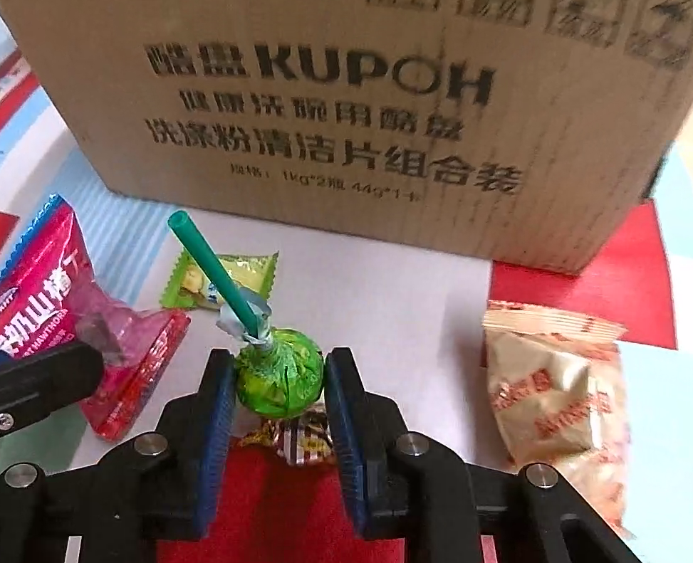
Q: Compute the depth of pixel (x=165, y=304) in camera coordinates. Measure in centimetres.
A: 16.4 cm
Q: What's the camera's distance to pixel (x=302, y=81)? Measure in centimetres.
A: 11.4 cm
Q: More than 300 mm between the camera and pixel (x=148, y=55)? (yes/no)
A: no
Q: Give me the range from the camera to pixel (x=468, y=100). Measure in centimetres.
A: 10.7 cm
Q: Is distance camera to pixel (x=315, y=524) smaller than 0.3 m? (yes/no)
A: yes
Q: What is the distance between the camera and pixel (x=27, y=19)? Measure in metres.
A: 0.101 m
